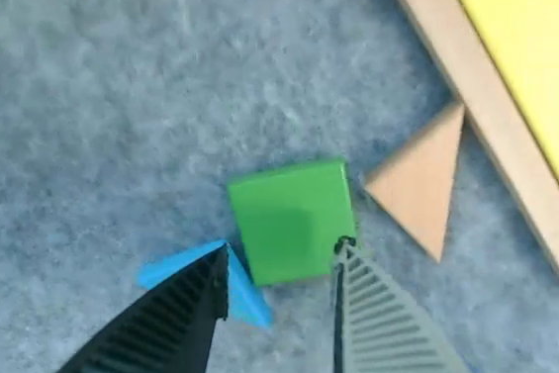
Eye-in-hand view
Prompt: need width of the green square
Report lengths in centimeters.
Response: The estimated width of the green square is 3.5 cm.

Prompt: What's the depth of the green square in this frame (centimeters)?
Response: The distance from the camera to the green square is 13.4 cm.

